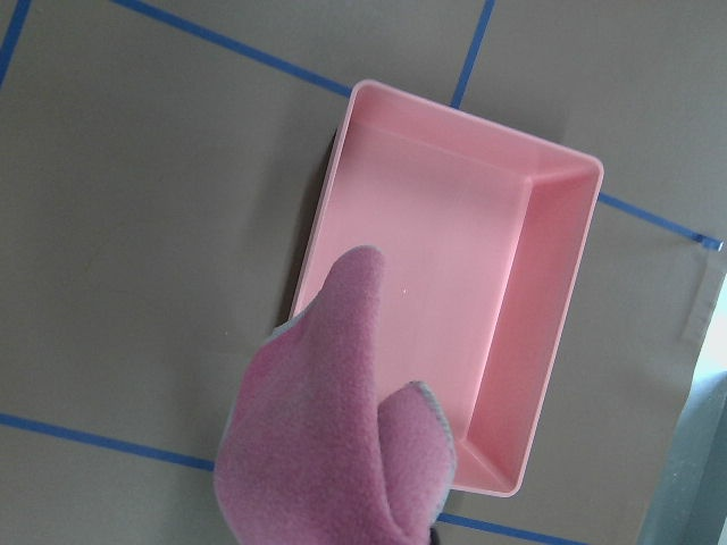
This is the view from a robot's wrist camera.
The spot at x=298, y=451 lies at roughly 192 mm from the camera.
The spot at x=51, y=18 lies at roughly 460 mm from the camera.
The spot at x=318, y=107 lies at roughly 518 mm from the camera.
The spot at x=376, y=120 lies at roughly 511 mm from the camera.
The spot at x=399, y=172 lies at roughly 540 mm from the camera.
